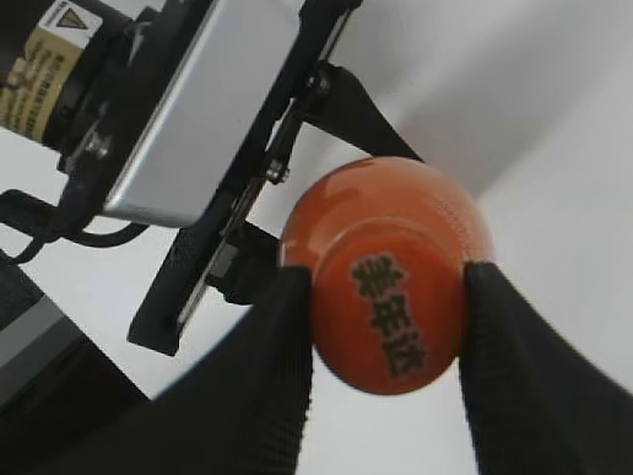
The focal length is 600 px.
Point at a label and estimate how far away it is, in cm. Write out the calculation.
Location: (31, 91)
Edge pixels: (13, 130), (75, 5)
Size in pixels = sqrt((75 - 13)^2 + (130 - 5)^2) = 140 px
True size ≈ 4.7 cm
Depth = focal length * true size / size in pixels = 600 * 4.7 / 140 = 20.1 cm
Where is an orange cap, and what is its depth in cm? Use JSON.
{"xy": [385, 232], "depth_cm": 11.0}
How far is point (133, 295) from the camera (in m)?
0.351
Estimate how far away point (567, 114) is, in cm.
34.1
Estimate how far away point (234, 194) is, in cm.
21.3
